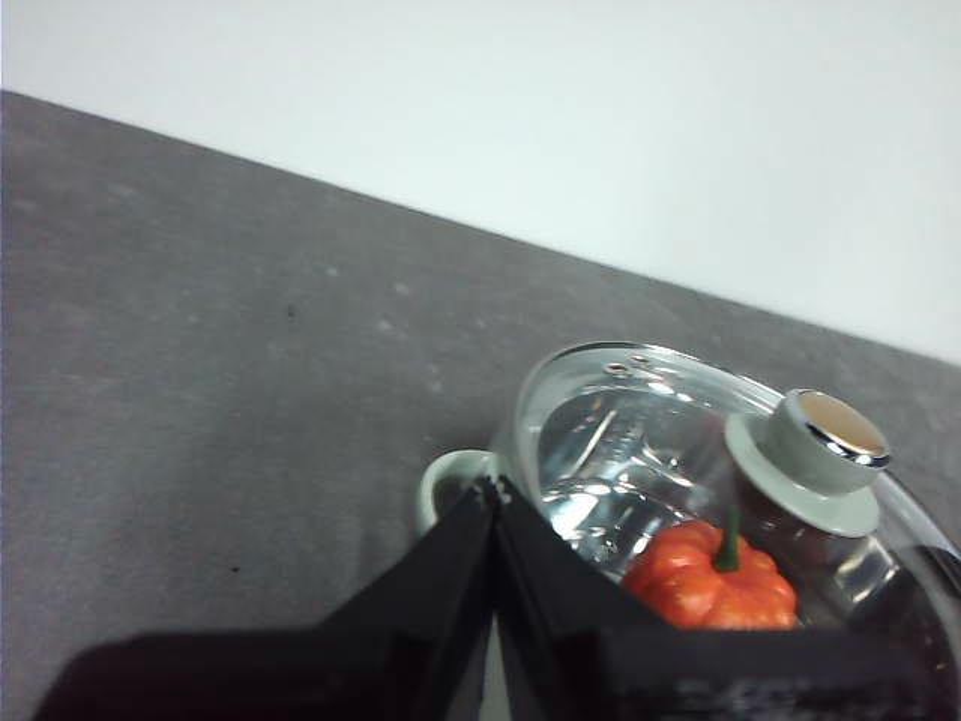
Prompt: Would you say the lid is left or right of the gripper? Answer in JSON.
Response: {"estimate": "right"}

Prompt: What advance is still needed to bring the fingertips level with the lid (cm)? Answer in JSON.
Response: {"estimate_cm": 23.6}

